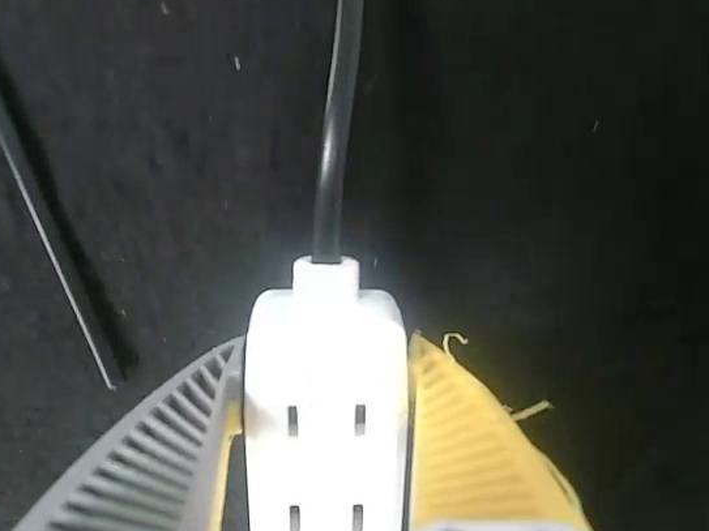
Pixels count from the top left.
In this image, the depth of the black cloth @ x=579, y=166 is roughly 0.146 m.
Measured point to point, the white socket @ x=324, y=415 and the black cloth @ x=579, y=166 are 0.086 m apart.
For pixel x=90, y=333 versus the white socket @ x=324, y=415, closer to the camera is the white socket @ x=324, y=415.
Pixel x=314, y=144 lies at roughly 0.141 m from the camera.
